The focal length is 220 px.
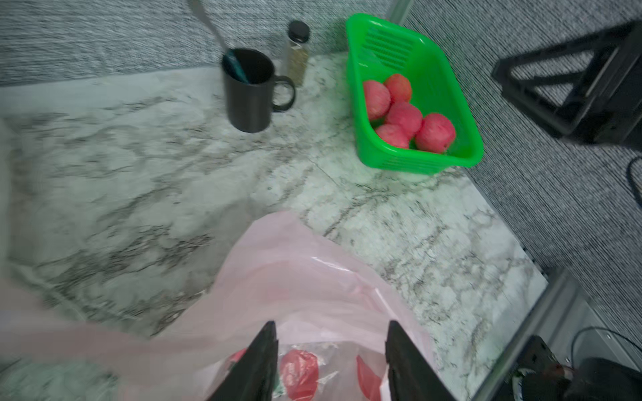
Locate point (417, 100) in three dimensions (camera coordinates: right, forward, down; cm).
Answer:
(23.8, 59.6, -26.0)

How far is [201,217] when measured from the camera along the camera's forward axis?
321 millimetres

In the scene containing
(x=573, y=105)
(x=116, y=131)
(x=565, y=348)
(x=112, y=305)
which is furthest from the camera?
(x=565, y=348)

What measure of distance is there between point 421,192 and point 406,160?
3.89 inches

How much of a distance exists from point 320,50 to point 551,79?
517mm

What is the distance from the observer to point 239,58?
35.6 centimetres

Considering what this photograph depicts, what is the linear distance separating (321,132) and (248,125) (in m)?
0.14

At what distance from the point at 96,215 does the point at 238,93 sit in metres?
0.24

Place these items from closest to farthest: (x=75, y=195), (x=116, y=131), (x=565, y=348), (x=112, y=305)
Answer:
(x=112, y=305), (x=75, y=195), (x=116, y=131), (x=565, y=348)

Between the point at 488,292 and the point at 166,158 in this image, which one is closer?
the point at 166,158

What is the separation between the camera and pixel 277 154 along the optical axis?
402 mm

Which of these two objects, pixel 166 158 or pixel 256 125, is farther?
pixel 256 125

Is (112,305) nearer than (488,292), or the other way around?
(112,305)

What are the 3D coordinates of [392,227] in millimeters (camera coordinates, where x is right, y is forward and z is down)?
(119, 413, 39)

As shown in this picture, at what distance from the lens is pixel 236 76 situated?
1.181 ft

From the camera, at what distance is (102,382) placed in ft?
0.76

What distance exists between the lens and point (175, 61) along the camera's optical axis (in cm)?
42.8

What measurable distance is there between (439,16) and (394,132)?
37.3 cm

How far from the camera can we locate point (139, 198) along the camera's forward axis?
0.31 meters

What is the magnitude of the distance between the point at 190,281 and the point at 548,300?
0.64 m

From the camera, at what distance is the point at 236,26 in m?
0.44

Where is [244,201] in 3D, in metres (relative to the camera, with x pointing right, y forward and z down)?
(-0.130, 0.350, -0.004)

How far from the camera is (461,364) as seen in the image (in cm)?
35.2
